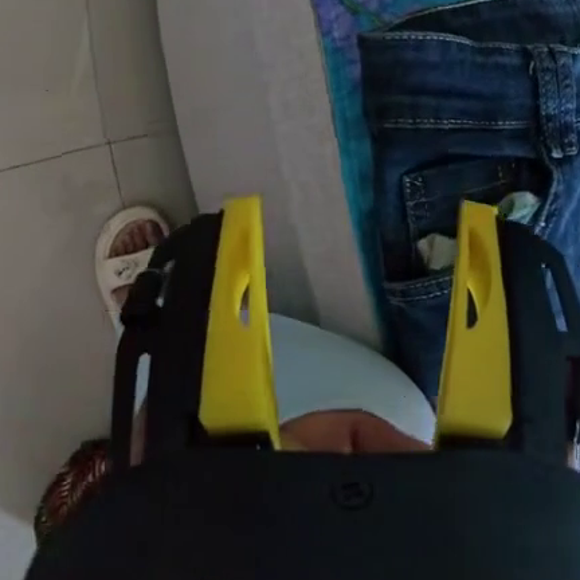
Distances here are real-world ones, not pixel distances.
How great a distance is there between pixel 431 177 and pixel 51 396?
2.702 feet

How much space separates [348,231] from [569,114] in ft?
0.591

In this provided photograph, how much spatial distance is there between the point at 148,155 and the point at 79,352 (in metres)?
0.422

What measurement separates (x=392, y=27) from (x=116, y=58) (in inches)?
25.95

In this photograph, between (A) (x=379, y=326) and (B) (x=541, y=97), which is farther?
(A) (x=379, y=326)

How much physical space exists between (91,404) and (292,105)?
2.529ft

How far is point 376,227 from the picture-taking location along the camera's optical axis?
0.869ft

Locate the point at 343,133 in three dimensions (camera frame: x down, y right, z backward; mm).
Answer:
(-107, 35, -245)

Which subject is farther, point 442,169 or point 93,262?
point 93,262

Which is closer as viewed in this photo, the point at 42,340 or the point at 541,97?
the point at 541,97

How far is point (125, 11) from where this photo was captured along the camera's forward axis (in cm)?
59.7

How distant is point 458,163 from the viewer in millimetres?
204

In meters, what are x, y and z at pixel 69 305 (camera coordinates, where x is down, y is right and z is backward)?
(0.050, -0.436, -0.704)

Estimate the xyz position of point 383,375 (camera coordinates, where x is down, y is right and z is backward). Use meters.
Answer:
(0.064, 0.066, -0.274)

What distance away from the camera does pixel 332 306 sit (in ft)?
1.111

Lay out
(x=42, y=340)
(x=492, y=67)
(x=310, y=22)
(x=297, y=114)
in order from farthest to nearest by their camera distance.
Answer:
(x=42, y=340), (x=297, y=114), (x=310, y=22), (x=492, y=67)

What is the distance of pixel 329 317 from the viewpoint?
0.350 metres

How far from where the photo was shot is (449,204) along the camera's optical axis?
0.717 feet

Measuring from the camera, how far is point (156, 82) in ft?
2.237

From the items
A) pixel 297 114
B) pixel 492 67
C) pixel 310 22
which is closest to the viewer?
pixel 492 67

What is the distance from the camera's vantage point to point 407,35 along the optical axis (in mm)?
171

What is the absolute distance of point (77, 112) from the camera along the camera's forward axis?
62.3 centimetres

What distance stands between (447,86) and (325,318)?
23.3 cm
